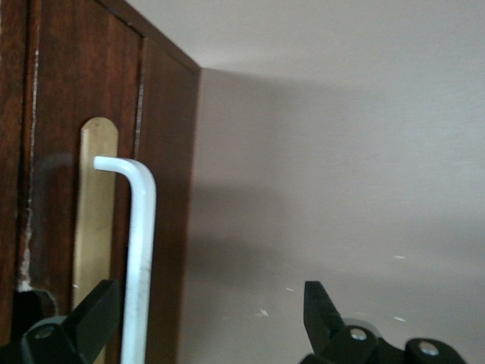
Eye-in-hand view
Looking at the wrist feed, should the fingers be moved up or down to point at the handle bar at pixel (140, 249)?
Up
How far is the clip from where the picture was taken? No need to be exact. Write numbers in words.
Clip not found
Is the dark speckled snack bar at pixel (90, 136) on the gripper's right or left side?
No dark speckled snack bar visible
